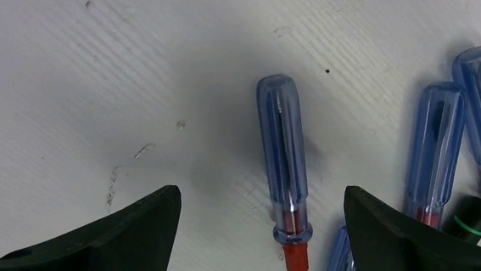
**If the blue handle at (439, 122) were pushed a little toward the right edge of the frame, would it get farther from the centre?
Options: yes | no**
yes

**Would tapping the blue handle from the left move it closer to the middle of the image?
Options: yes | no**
no

